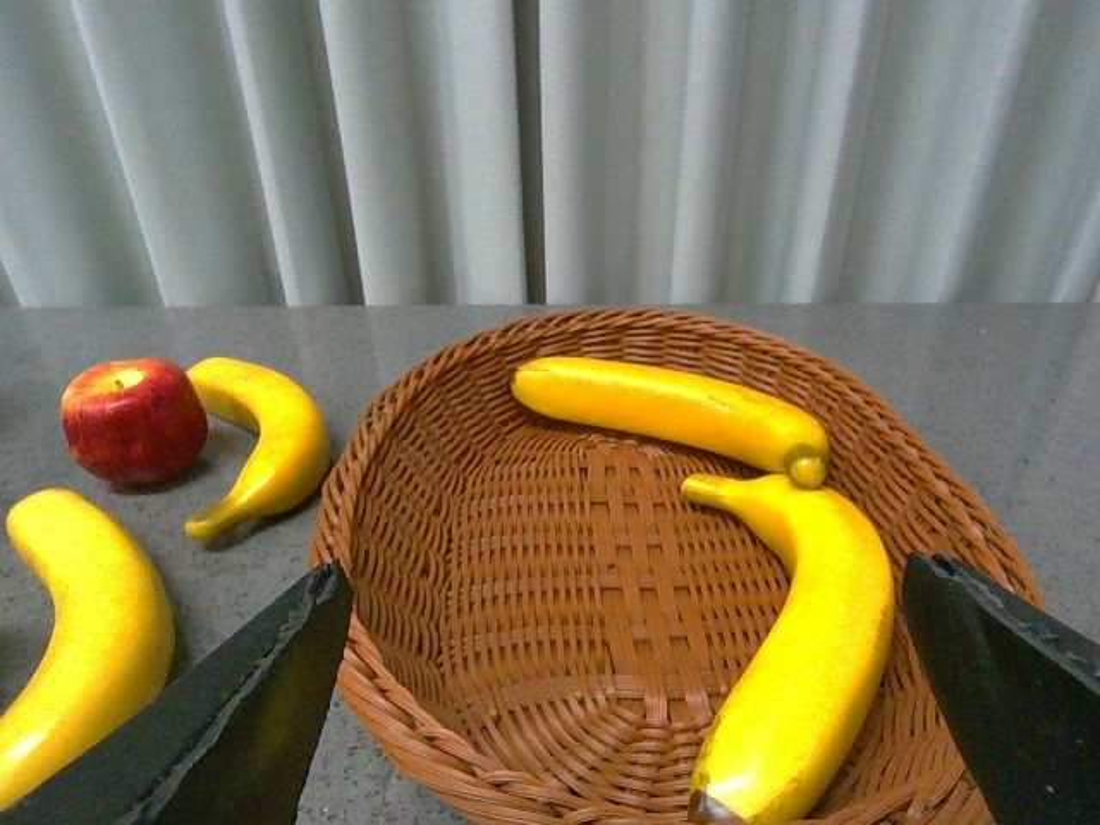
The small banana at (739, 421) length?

That's around 17.6 centimeters.

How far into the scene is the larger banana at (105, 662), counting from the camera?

It's roughly 23.2 centimeters from the lens.

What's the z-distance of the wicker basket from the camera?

Roughly 28.7 centimeters.

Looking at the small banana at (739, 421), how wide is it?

I'd say 3.9 centimeters.

